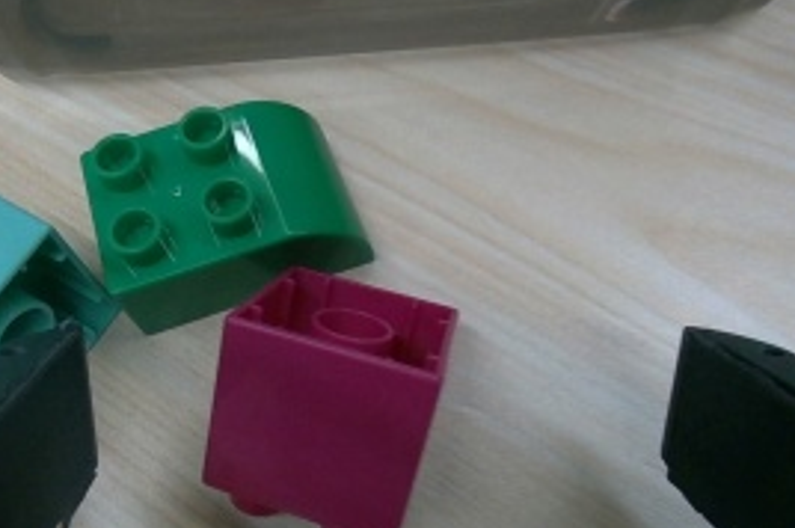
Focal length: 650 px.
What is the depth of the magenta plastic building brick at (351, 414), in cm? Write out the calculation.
Real size ≈ 2.6 cm
Endpoints: (217, 378), (426, 434)
Size in pixels = sqrt((426 - 217)^2 + (434 - 378)^2) = 216 px
Depth = focal length * real size / size in pixels = 650 * 2.6 / 216 = 7.8 cm
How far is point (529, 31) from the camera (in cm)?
14.2
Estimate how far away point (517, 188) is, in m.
0.134
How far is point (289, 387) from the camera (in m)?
0.078
